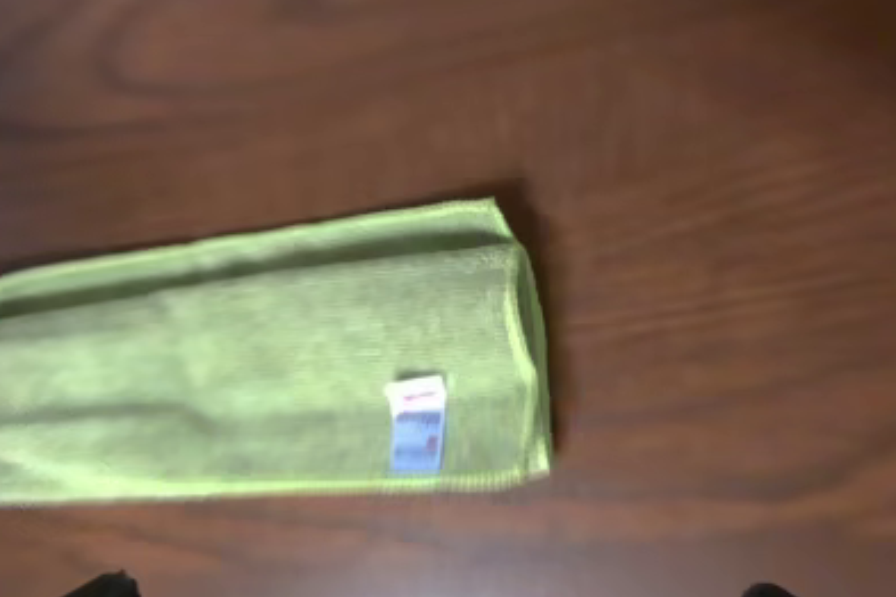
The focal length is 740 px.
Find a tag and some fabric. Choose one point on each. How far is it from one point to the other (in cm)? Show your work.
Tag: at (418, 395), depth ≈ 27.5 cm
Fabric: at (174, 370), depth ≈ 31.1 cm
Gap across the image ≈ 10.4 cm
Depth gap = 31.1 - 27.5 = 3.6 cm
Straight-line distance = √(gap across the image² + depth gap²) = √(10.4² + 3.6²) = 11.0 cm
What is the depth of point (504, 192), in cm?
29.1
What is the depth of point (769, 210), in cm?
26.0
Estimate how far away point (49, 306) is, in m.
0.348
